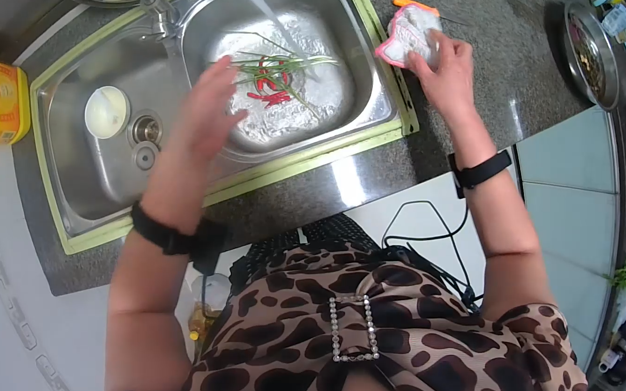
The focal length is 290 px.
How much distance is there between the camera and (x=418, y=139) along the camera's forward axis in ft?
1.551

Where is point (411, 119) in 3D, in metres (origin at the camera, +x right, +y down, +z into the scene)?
(0.171, -0.130, 0.464)

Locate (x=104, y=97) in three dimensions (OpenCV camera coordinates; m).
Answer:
(-0.520, -0.239, 0.545)

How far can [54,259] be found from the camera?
448mm

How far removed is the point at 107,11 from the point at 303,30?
0.450m

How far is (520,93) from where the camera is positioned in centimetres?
47.3

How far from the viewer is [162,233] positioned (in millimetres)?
265

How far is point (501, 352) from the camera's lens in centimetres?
14.9

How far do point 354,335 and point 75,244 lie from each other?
1.930ft

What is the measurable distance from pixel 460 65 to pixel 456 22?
21.8 centimetres

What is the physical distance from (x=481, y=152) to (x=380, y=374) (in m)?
0.283

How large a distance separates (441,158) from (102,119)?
774mm

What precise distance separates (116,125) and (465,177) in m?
0.741

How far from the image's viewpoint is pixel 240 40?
56.0cm

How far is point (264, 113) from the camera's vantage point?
1.961 feet

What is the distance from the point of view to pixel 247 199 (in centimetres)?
47.0

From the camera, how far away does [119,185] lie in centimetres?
60.3

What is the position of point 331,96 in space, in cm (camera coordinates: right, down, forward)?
(4.1, -21.3, 59.4)
